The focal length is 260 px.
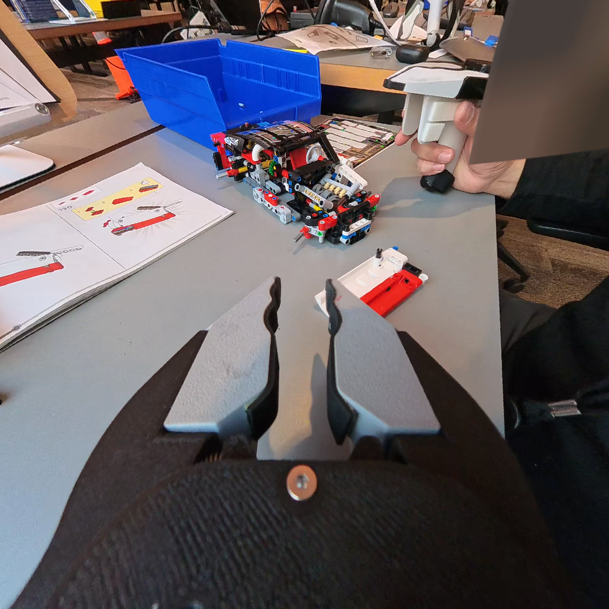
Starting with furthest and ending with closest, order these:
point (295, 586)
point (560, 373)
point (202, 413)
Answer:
point (560, 373)
point (202, 413)
point (295, 586)

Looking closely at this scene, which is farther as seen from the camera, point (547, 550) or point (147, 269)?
point (147, 269)

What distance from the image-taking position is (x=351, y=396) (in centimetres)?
7.0

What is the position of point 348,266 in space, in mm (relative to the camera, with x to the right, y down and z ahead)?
(44, -38, 256)

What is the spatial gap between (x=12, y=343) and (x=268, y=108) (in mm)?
566

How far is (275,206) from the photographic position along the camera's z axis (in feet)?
0.986

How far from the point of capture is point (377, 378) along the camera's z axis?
0.076 meters

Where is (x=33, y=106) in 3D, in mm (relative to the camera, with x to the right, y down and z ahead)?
(-335, -244, 315)

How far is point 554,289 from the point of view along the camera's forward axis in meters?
1.145

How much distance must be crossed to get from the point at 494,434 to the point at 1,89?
0.550 m

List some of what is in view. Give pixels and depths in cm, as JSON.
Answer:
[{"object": "open instruction booklet", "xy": [99, 230], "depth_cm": 28.4}, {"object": "tipped blue bin", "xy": [224, 79], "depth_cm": 56.6}, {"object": "part-built lego car", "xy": [296, 178], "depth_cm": 26.7}]

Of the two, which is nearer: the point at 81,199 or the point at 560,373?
the point at 560,373

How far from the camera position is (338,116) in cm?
55.7

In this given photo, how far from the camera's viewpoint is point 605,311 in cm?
19.0

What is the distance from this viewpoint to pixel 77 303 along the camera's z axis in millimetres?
222

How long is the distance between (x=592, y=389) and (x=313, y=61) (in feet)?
1.796

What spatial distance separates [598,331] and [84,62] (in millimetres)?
2308

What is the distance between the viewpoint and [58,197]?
1.088 ft
